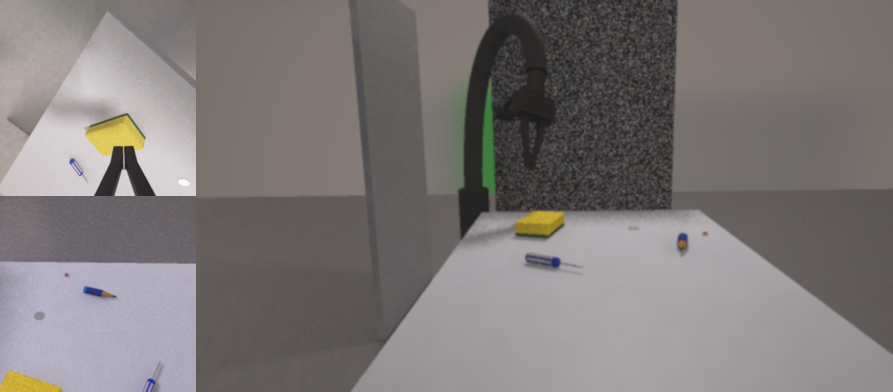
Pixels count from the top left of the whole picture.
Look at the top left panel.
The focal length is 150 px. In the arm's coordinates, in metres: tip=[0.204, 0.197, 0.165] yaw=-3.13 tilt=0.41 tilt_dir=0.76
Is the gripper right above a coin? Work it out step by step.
Coin: pixel (183, 182)
Spot straight below the gripper: (142, 94)
Offset right in the picture ≈ 0.104 m
Offset up in the picture ≈ -0.222 m
Picture right, in the arm's axes = (cos(yaw), sin(yaw)) = (cos(-3.13), sin(-3.13)) = (-1.000, -0.012)
Picture up, in the arm's axes = (-sin(yaw), cos(yaw)) = (0.012, -1.000)
Move = offset right · picture right + offset up · picture up = 0.104 · (-1.000, -0.012) + (-0.222) · (0.012, -1.000) = (-0.107, 0.221) m
New position = tip + move = (0.204, 0.197) + (-0.107, 0.221) = (0.097, 0.418) m
Distance to move = √((-0.107)² + 0.221²) = 0.246 m
Lined up (within 0.02 m)? 0.246 ≥ 0.02, so no
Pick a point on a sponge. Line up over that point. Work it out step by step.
Sponge: pixel (115, 134)
Spot straight below the gripper: (142, 94)
Offset right in the picture ≈ -0.043 m
Offset up in the picture ≈ -0.085 m
Picture right, in the arm's axes = (cos(yaw), sin(yaw)) = (cos(-3.13), sin(-3.13)) = (-1.000, -0.012)
Picture up, in the arm's axes = (-sin(yaw), cos(yaw)) = (0.012, -1.000)
Move = offset right · picture right + offset up · picture up = -0.043 · (-1.000, -0.012) + (-0.085) · (0.012, -1.000) = (0.042, 0.086) m
New position = tip + move = (0.204, 0.197) + (0.042, 0.086) = (0.246, 0.283) m
Distance to move = √(0.042² + 0.086²) = 0.096 m
Lined up already (within 0.02 m)? 0.096 ≥ 0.02, so no
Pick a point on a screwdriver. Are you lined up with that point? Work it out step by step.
Screwdriver: pixel (77, 168)
Spot straight below the gripper: (142, 94)
Offset right in the picture ≈ -0.176 m
Offset up in the picture ≈ -0.287 m
Picture right, in the arm's axes = (cos(yaw), sin(yaw)) = (cos(-3.13), sin(-3.13)) = (-1.000, -0.012)
Picture up, in the arm's axes = (-sin(yaw), cos(yaw)) = (0.012, -1.000)
Move = offset right · picture right + offset up · picture up = -0.176 · (-1.000, -0.012) + (-0.287) · (0.012, -1.000) = (0.173, 0.289) m
New position = tip + move = (0.204, 0.197) + (0.173, 0.289) = (0.377, 0.486) m
Distance to move = √(0.173² + 0.289²) = 0.337 m
Lined up (within 0.02 m)? 0.337 ≥ 0.02, so no
